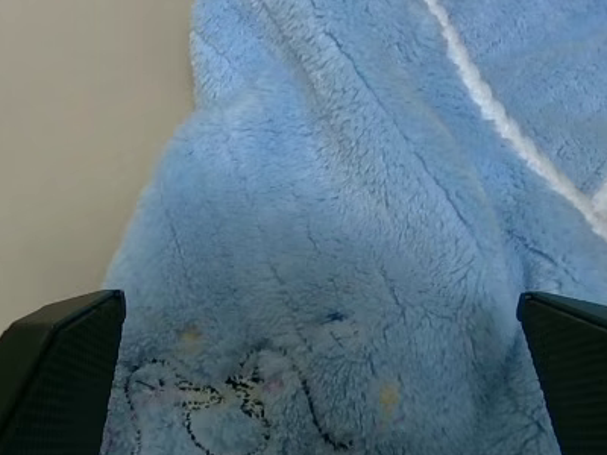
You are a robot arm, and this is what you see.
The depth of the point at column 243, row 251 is 0.130 m.
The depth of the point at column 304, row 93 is 0.153 m.
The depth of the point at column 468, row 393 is 0.110 m.
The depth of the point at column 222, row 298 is 0.122 m.
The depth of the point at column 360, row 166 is 0.138 m.
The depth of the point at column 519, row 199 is 0.136 m.
